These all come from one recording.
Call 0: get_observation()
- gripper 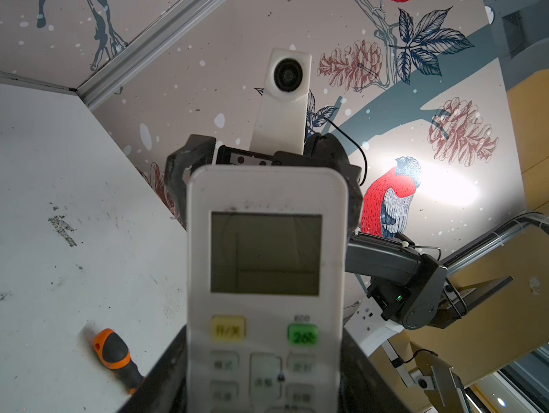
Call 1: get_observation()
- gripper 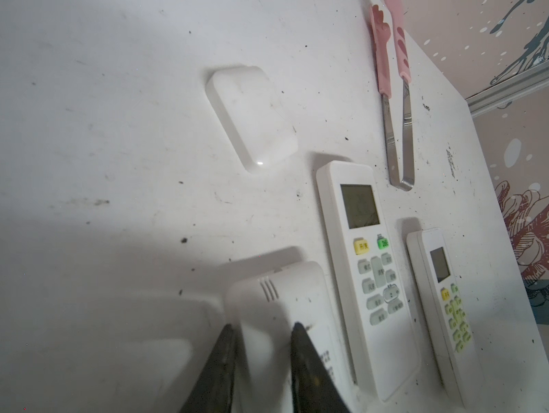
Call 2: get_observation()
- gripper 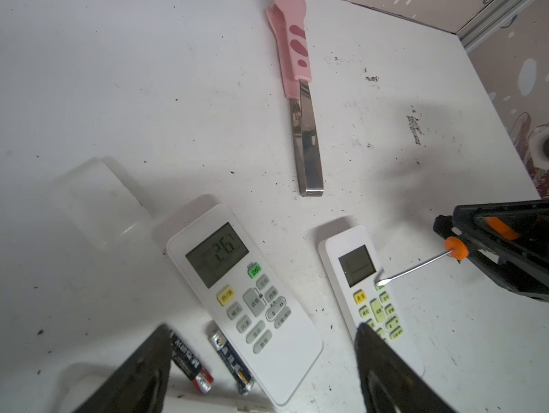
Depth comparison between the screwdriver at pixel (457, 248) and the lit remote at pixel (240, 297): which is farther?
The screwdriver
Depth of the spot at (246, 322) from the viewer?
16.0 cm
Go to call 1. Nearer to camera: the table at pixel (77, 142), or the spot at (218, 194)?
The table at pixel (77, 142)
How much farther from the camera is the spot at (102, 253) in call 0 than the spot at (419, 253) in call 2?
6.4 cm
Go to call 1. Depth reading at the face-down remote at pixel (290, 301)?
10.3 cm
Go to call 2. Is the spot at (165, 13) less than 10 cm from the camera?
No
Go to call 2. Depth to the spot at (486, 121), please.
45.3 cm
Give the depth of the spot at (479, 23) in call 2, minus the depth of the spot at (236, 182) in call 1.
41.3 cm
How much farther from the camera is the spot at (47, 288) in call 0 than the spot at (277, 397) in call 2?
9.0 cm
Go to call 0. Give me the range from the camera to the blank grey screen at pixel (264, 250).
7.8 cm
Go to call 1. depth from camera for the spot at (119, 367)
7.4 cm
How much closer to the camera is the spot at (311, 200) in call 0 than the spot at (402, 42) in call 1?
18.6 cm
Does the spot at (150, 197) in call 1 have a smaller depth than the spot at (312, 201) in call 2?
Yes
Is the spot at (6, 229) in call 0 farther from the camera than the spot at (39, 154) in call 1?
Yes
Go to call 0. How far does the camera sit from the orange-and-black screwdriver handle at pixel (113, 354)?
25.6 cm
